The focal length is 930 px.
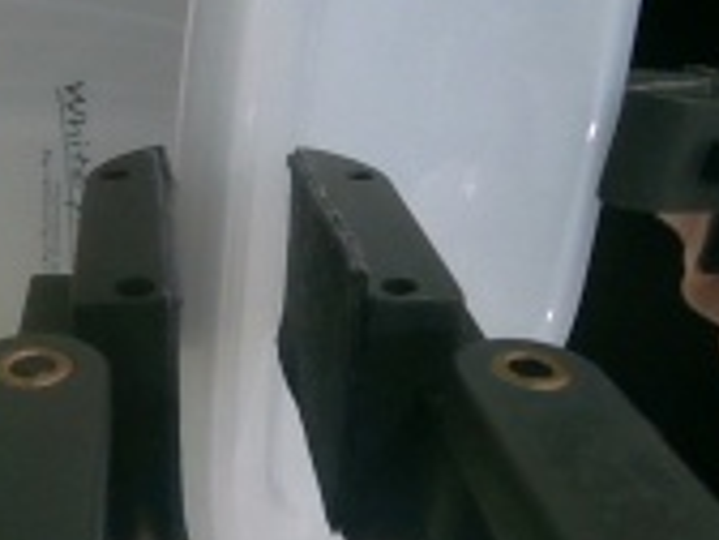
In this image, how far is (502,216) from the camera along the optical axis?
18.6 cm

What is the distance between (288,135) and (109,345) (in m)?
0.037

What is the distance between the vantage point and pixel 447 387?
0.080 meters

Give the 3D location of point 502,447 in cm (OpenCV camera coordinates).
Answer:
(1.0, 1.2, 6.9)

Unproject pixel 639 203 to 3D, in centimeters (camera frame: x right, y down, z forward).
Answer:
(5.5, -1.4, 20.4)

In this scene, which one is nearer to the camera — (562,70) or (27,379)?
(27,379)

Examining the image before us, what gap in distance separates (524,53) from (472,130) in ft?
0.057

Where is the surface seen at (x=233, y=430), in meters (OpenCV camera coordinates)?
(-0.015, 0.018, 0.106)

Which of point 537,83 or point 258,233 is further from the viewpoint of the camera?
point 537,83

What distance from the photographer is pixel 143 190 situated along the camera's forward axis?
9.8 cm

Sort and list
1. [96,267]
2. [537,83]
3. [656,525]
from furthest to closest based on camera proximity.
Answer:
[537,83]
[96,267]
[656,525]

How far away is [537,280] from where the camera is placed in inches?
7.84

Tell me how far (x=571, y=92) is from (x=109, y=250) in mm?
124

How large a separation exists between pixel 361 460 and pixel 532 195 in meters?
0.113

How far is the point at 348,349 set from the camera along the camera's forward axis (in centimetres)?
8.3

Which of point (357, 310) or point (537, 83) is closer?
point (357, 310)

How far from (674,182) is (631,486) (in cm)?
14.7

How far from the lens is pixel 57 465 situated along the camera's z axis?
61mm

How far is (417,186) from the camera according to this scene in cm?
16.3

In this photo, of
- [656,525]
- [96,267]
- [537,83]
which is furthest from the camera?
[537,83]

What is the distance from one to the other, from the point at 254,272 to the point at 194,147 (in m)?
0.016

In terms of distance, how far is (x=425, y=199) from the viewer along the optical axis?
167 millimetres

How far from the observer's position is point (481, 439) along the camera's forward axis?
7.1cm
